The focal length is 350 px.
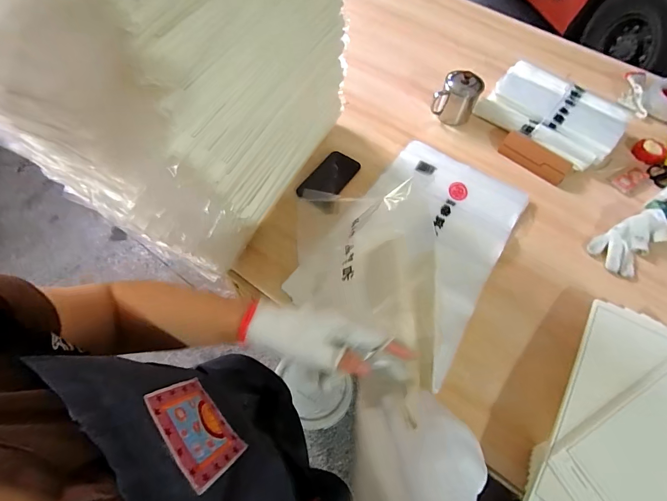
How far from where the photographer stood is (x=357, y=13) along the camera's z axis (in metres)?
1.07

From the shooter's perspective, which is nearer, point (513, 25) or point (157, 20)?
point (157, 20)

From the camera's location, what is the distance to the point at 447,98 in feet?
2.79

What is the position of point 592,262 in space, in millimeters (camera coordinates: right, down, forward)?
(504, 23, 687)

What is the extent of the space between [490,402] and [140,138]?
0.59 meters

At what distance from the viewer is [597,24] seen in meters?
1.99

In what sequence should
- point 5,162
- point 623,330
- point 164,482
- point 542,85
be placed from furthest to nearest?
1. point 5,162
2. point 542,85
3. point 623,330
4. point 164,482

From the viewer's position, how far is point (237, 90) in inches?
16.14

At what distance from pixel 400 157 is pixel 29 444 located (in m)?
0.76

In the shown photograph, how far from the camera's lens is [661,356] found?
0.54 metres

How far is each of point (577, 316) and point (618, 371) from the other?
0.389 feet

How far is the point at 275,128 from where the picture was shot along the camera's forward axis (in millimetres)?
534

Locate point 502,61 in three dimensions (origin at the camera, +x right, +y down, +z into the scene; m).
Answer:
(0.481, -0.537, 1.005)

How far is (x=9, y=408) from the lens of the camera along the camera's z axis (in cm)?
19.4

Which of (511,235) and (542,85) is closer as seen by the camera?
(511,235)

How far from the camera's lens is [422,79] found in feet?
3.15

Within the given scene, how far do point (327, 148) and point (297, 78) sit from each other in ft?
0.94

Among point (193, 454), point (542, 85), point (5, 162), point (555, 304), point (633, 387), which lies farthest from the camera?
point (5, 162)

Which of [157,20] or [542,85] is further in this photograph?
[542,85]

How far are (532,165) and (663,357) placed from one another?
44.0 centimetres

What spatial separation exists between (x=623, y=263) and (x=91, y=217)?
1906 millimetres

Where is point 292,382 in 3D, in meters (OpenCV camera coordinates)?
(-0.134, 0.431, 1.155)

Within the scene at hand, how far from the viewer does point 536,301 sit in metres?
0.65
